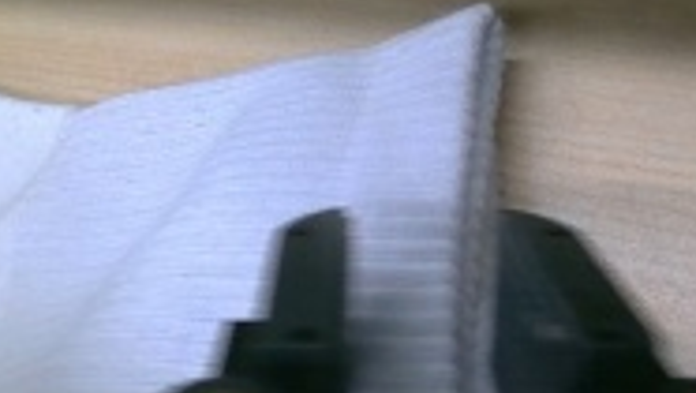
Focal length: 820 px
(1) depth from camera for the surface at (76,245)
In inches, please. Number only.
Solution: 6.4
(2) Give me the direct distance from the surface at (409,203) to the surface at (54,301). In inches, please. Number only.
Solution: 3.3
(3) From where this photo was taken, how far away is the surface at (72,192) in inches? Number only.
Solution: 6.7
